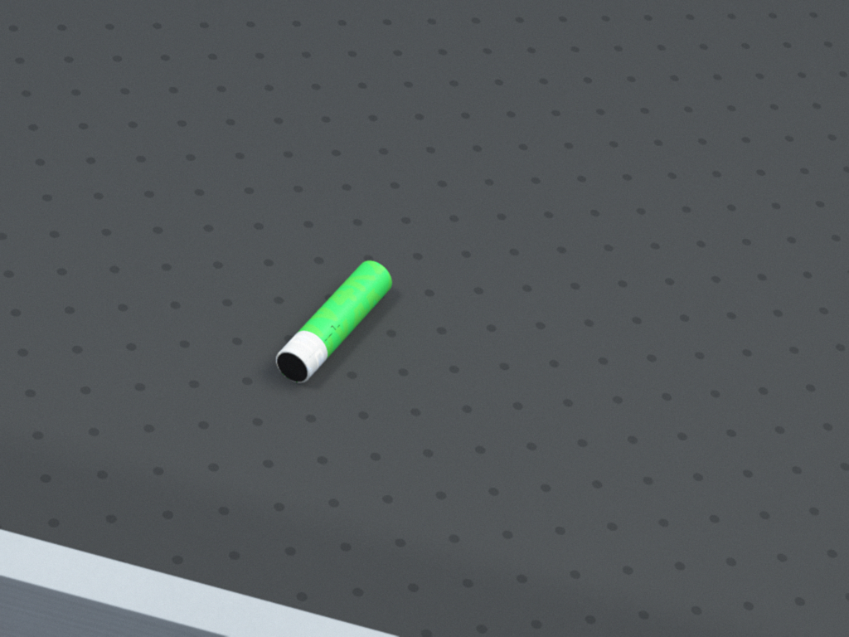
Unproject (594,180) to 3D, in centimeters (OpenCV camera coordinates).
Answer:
(5.0, -4.1, 77.6)

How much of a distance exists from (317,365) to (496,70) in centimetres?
14.7

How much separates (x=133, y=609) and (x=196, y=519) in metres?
0.298

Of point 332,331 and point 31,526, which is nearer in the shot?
point 31,526

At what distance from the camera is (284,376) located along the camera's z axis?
2.291ft

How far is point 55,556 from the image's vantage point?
0.367 m

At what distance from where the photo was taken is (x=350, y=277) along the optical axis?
717 mm

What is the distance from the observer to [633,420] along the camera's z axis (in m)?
0.711

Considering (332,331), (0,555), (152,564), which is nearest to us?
(0,555)

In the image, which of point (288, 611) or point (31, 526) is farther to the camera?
point (31, 526)

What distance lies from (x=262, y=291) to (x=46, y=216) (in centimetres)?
6.3

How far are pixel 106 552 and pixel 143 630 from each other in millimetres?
286

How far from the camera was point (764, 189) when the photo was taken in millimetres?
786

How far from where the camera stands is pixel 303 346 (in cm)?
69.3

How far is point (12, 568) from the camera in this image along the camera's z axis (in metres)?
0.364

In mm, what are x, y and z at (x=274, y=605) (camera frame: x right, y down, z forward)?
(-21, 40, 367)

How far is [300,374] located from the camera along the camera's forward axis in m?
0.694

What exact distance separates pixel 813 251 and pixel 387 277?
13.5 centimetres

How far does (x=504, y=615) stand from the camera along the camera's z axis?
25.84 inches

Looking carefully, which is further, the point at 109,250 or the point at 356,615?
the point at 109,250

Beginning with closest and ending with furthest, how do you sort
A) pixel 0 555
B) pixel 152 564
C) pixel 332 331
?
pixel 0 555 → pixel 152 564 → pixel 332 331

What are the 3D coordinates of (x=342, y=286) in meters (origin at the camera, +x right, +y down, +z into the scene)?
(-0.022, -0.009, 0.713)
